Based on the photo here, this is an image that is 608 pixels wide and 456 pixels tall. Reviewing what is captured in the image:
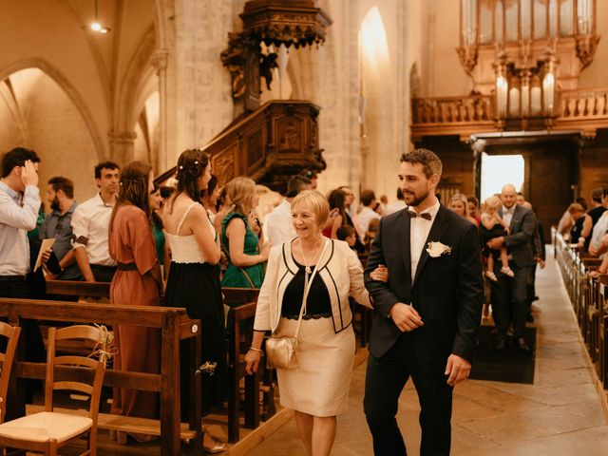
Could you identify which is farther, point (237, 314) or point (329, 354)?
point (237, 314)

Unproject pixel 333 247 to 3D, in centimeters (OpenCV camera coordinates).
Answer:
(15, 10, 354)

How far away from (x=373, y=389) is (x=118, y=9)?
52.2 ft

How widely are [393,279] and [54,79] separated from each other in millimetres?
15304

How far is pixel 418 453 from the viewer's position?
4488 millimetres

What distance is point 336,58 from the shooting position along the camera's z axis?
15.6m

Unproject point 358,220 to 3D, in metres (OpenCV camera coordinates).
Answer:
(0.74, -0.10, 9.36)

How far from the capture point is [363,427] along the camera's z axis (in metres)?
5.01

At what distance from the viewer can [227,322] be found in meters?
4.49

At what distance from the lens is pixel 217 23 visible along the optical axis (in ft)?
36.0

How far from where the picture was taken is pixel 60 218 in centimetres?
619

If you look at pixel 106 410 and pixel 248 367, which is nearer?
pixel 248 367

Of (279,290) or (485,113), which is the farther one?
(485,113)

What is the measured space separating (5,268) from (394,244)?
264 centimetres

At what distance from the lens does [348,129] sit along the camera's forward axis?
1584cm

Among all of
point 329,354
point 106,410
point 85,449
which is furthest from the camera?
point 106,410

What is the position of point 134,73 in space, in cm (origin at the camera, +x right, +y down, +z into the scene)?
(-440, -401, 1797)

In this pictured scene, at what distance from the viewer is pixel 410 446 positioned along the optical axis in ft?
15.2

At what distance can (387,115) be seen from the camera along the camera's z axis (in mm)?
20906

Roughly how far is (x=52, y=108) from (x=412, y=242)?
16779 millimetres

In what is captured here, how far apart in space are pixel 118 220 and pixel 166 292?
0.52 m

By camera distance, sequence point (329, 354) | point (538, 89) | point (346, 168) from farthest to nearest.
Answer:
point (538, 89) > point (346, 168) > point (329, 354)

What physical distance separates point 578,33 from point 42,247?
22.1m
